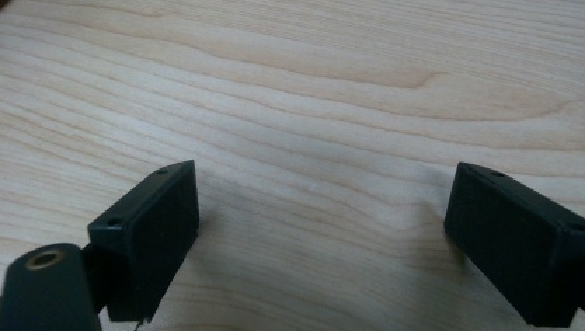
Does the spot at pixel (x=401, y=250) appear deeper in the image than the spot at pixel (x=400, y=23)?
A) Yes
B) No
B
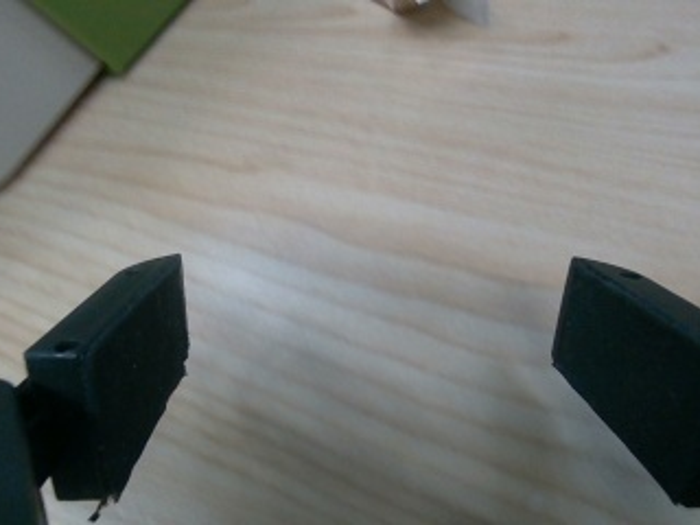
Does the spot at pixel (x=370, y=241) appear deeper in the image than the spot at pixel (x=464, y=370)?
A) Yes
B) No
A
